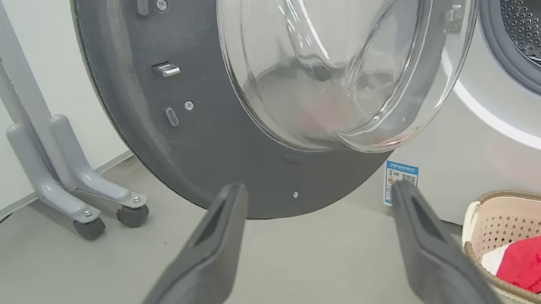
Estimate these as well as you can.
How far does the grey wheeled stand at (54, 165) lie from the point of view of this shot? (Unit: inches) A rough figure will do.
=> It's about 29 in away.
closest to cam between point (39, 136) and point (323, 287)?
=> I'd say point (323, 287).
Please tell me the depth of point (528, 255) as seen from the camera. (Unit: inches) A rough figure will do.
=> 17 in or so.
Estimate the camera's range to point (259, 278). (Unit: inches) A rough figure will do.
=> It's 24 in away.
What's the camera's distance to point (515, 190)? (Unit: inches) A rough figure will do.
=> I'd say 22 in.
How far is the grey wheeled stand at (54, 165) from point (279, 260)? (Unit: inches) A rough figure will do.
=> That's roughly 18 in.
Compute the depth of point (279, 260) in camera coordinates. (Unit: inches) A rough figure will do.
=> Looks like 25 in.
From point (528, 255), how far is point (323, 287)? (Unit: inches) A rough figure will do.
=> Looks like 12 in.
